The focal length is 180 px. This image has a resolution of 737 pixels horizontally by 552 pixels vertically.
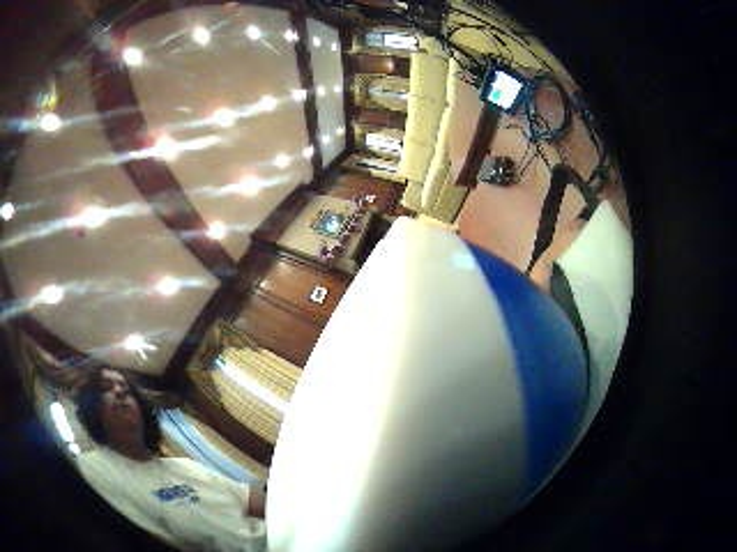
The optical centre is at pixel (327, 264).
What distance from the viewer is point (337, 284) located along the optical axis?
3960mm

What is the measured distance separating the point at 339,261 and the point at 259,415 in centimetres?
371.9

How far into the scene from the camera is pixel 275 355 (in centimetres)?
332.3

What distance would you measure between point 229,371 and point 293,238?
356.9cm

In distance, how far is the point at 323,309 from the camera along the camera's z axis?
3715 millimetres

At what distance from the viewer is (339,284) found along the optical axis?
12.966ft

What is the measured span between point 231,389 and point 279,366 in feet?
4.154

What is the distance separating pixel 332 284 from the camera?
3.978 m

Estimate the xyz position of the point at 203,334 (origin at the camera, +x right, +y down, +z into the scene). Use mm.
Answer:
(-3066, 1761, 3715)

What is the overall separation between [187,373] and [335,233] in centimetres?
516.6

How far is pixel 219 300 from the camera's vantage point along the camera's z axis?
416.7 centimetres

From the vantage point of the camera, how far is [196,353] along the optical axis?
11.390 ft

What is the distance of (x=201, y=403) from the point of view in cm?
281.2

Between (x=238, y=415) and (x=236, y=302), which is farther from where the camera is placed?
(x=236, y=302)

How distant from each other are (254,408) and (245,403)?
0.750 ft

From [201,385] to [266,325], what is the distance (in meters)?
2.226

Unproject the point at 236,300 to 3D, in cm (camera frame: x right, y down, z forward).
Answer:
(-225.6, 89.3, 411.1)

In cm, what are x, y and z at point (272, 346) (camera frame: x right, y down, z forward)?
(-112.4, 171.6, 344.4)

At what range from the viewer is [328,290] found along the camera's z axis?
3.907 m

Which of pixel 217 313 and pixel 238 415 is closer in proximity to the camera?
pixel 238 415

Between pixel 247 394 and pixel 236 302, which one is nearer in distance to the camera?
pixel 247 394
